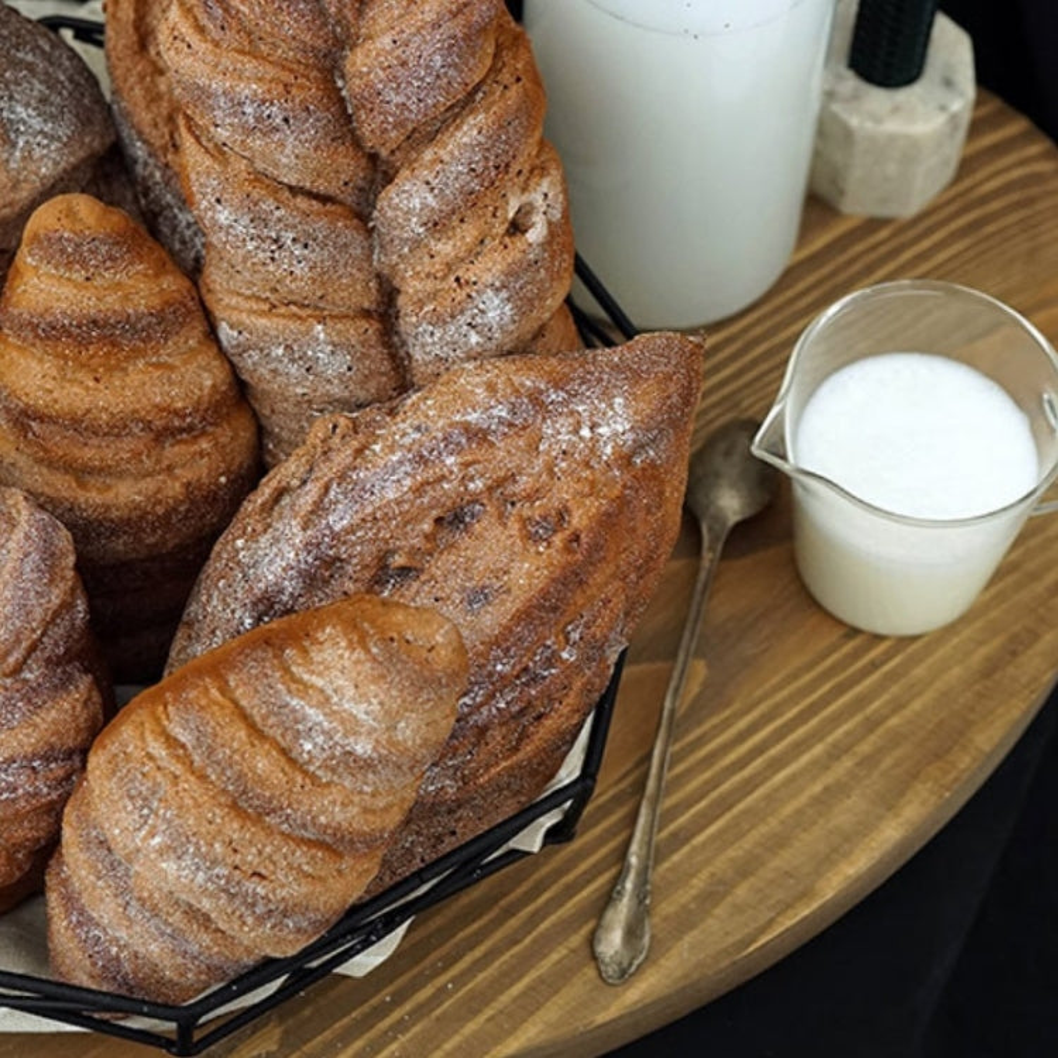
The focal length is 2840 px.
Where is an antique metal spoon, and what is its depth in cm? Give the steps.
Pixel: (715, 517)
Edges: (610, 982), (741, 419)
Span in the image = √((741 − 610)² + (982 − 419)²) = 578 px
Actual span ≈ 14.1 cm
Distance from the camera = focal length × actual span / span in the image = 2840 × 14.1 / 578 = 69.3 cm
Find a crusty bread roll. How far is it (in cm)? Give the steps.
Pixel: (483, 546)
Edges: (169, 665), (698, 347)
Span in the image = √((698 − 169)² + (665 − 347)²) = 617 px
Actual span ≈ 12.7 cm
Distance from the camera = focal length × actual span / span in the image = 2840 × 12.7 / 617 = 58.5 cm
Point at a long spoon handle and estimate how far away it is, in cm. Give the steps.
Pixel: (638, 866)
Edges: (612, 981), (710, 532)
Span in the image = √((710 − 612)² + (981 − 532)²) = 460 px
Actual span ≈ 10.3 cm
Distance from the camera = focal length × actual span / span in the image = 2840 × 10.3 / 460 = 63.6 cm
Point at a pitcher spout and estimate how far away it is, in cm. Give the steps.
Pixel: (773, 440)
Edges: (775, 404), (776, 469)
Span in the image = √((776 − 775)² + (469 − 404)²) = 65 px
Actual span ≈ 1.5 cm
Distance from the camera = focal length × actual span / span in the image = 2840 × 1.5 / 65 = 65.5 cm
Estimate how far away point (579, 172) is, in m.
0.70
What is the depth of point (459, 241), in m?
0.59
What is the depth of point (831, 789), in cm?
66.0
